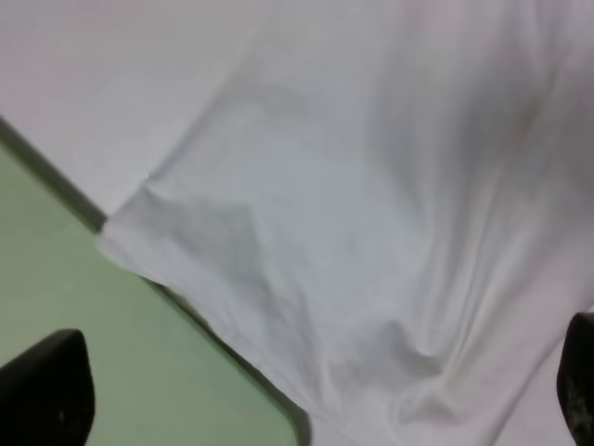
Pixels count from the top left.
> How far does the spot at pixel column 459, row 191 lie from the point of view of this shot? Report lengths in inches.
12.3 in.
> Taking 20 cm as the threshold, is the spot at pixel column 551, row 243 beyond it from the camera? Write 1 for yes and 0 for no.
1
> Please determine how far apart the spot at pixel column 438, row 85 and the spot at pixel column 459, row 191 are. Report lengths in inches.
2.3 in.
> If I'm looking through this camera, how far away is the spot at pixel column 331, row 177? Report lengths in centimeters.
32.6 cm.
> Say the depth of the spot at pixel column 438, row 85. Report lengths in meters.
0.305 m.
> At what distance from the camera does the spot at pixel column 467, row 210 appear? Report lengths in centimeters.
31.2 cm.
